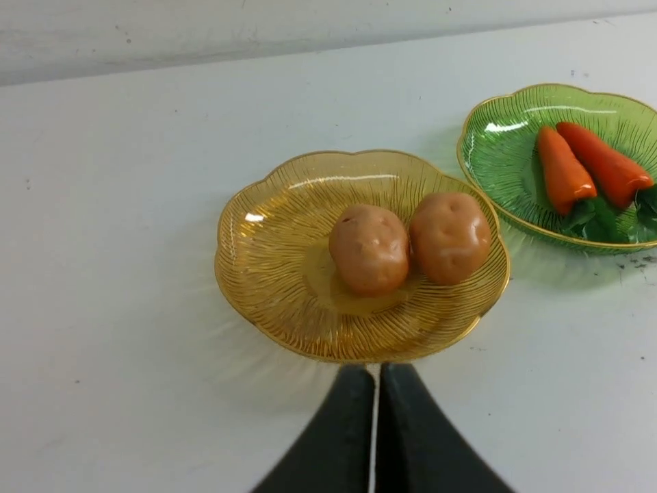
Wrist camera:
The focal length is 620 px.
Question: Which is further into the scene, the potatoes at x=369, y=249 or the green plate at x=504, y=157?
Answer: the green plate

Question: Please report the distance between the lens and the amber plate at x=265, y=260.
Answer: 21 inches

Question: Does the carrots at x=562, y=172 fall at a range of less than 50 inches from the camera? Write 1 for yes and 0 for no.
Answer: 1

Question: Could you estimate how far the spot at pixel x=86, y=294 is from the camera?
Answer: 21 inches

